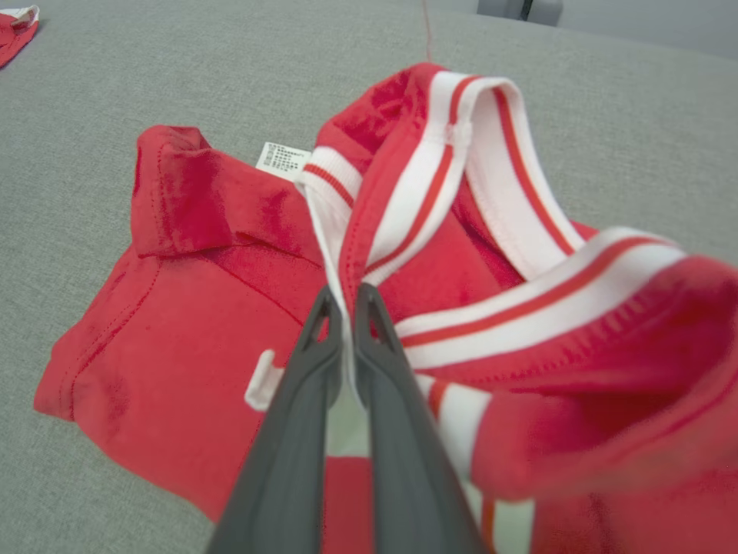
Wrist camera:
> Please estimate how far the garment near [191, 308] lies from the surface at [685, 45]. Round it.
65 cm
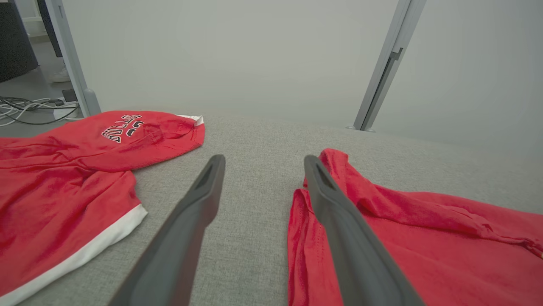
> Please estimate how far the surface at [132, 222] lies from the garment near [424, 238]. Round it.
28 cm
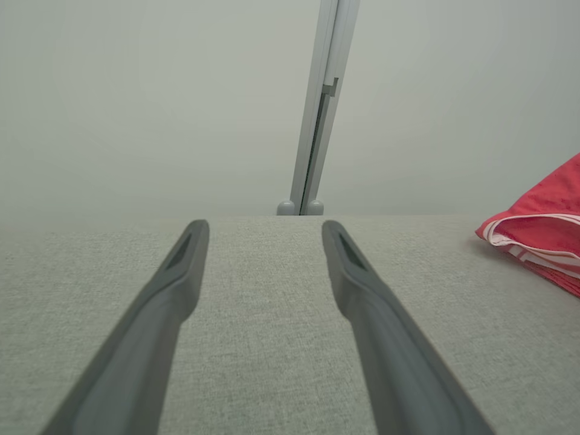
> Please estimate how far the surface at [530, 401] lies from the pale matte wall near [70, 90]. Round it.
66 cm
